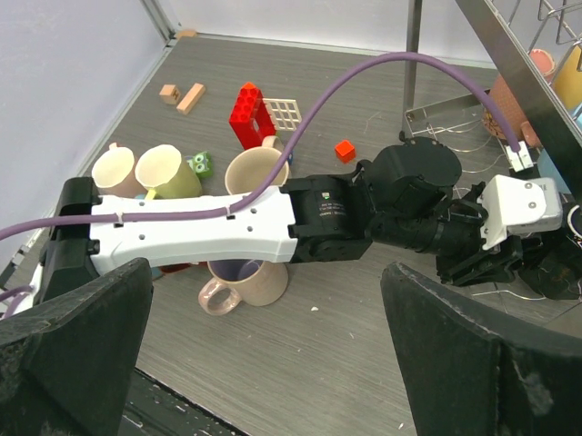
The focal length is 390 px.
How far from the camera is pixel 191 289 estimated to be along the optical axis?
64.3cm

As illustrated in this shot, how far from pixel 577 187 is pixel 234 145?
0.619 metres

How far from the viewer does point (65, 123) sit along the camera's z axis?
2.825 feet

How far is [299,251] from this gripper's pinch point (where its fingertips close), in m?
0.230

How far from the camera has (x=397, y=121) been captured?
0.704 meters

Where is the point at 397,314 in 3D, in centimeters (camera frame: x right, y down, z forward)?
(3.6, 3.2, 13.3)

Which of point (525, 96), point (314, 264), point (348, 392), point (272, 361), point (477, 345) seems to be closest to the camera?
point (477, 345)

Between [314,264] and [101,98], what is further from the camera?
[101,98]

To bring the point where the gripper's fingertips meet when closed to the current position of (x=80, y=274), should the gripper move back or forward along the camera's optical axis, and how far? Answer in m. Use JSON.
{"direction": "forward", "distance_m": 0.150}

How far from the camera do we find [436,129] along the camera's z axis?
656mm

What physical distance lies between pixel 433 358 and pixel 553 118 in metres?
0.191

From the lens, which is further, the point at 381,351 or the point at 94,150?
the point at 94,150

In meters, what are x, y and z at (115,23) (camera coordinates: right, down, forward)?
(-0.411, -0.456, 0.900)

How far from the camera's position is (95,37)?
863 mm

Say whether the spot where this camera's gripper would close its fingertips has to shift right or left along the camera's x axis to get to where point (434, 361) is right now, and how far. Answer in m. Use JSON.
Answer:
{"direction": "right", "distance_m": 0.047}

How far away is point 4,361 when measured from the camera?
6.5cm

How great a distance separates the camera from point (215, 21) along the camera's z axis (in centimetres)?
93.0

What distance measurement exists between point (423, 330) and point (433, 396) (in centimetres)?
1.7

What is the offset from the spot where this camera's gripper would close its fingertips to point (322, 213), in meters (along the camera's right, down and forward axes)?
(0.039, -0.025, 0.227)

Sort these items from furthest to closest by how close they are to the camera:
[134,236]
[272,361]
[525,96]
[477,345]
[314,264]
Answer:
[314,264]
[272,361]
[134,236]
[525,96]
[477,345]

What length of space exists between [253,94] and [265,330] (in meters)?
0.353

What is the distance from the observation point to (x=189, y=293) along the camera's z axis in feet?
2.100

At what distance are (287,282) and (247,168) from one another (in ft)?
0.607

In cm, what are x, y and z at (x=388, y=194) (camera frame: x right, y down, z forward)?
(8.6, -2.0, 35.1)

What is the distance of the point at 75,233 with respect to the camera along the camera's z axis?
0.321 meters

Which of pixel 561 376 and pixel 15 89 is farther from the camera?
pixel 15 89

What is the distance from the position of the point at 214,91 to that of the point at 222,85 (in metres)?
0.022
